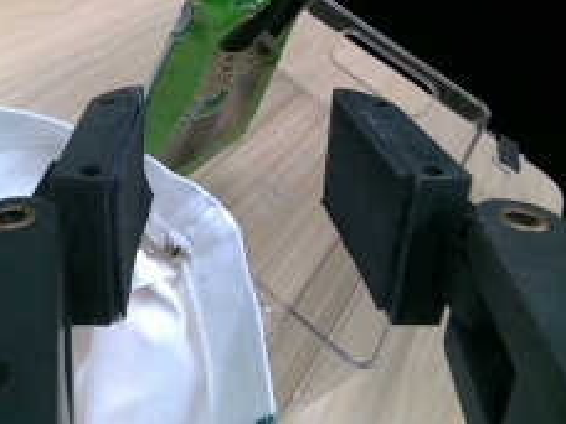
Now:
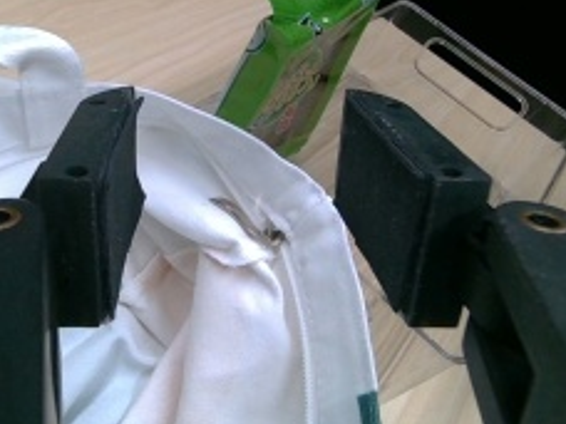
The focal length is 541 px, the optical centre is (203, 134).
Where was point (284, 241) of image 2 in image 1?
[185, 258]
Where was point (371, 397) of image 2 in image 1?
[268, 422]
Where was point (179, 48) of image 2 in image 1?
[90, 52]
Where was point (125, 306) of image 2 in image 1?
hidden
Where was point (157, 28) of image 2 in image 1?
[66, 33]
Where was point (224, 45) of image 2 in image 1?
[138, 47]
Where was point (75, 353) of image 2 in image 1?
out of view
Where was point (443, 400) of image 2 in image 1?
[365, 395]
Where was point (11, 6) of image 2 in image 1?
out of view
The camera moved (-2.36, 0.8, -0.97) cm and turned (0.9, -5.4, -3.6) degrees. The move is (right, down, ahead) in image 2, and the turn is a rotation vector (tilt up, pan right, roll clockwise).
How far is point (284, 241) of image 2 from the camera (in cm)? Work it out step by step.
Same point in image 1: (185, 258)
Lens distortion: small
Corrected for the turn = (185, 258) rotated by (-0.9, 5.4, 3.6) degrees = (228, 267)
Parallax in x = 228 − 284 = -56 px
Pixels from centre = 228 − 203 = 25 px
Depth = (focal length × move right − pixels from centre × move ahead) ÷ parallax = (541 × (-2.36) − 25 × (-0.97)) ÷ (-56) = (-1276.76 − (-24.25)) ÷ (-56) = -1252.51 ÷ (-56) = 22.4 cm
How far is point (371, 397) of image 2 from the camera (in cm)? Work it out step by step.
Same point in image 1: (268, 422)
Lens distortion: small
Corrected for the turn = (268, 422) rotated by (-0.9, 5.4, 3.6) degrees = (302, 443)
Parallax in x = 302 − 371 = -69 px
Pixels from centre = 302 − 203 = 99 px
Depth = (focal length × move right − pixels from centre × move ahead) ÷ parallax = (541 × (-2.36) − 99 × (-0.97)) ÷ (-69) = (-1276.76 − (-96.03)) ÷ (-69) = -1180.73 ÷ (-69) = 17.1 cm
